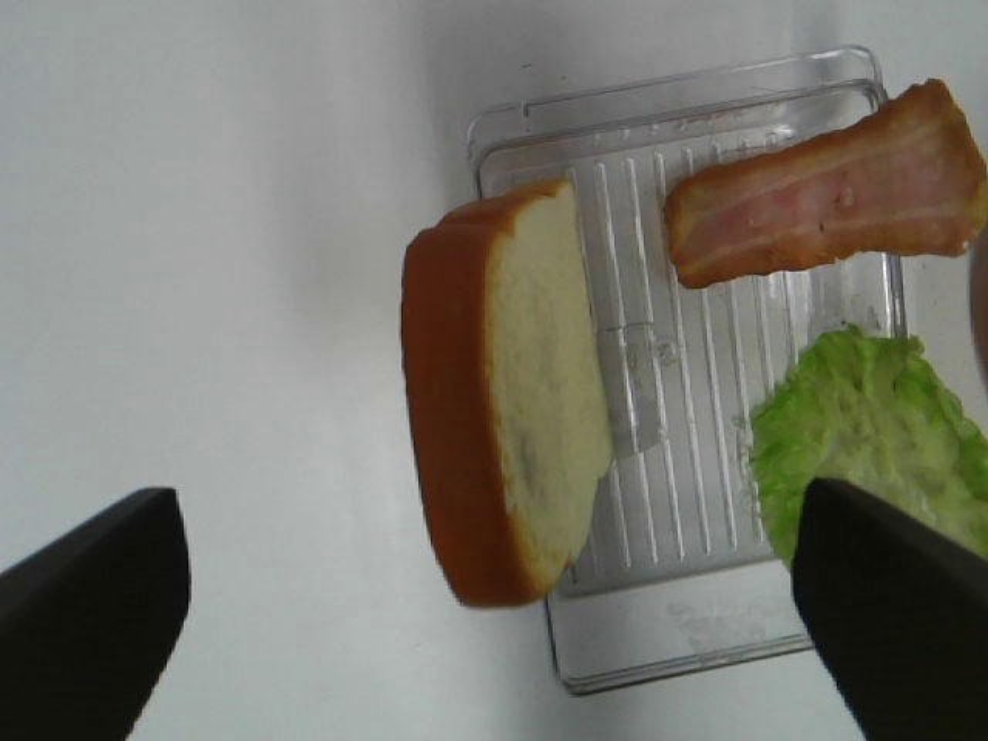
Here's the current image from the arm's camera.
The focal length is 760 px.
If the camera had to face the lettuce at (862, 412) squarely, which way would it rotate, left or right?
A. right B. left
Answer: A
If the photo were a map with north at the top, would the bacon strip at (889, 184) be north of the lettuce at (862, 412)?
A. yes B. no
Answer: A
If the robot's rightward approach in the camera view was meant to end in line with the lettuce at (862, 412), which error did it make, stopped short or overshot?
A. overshot B. stopped short
Answer: B
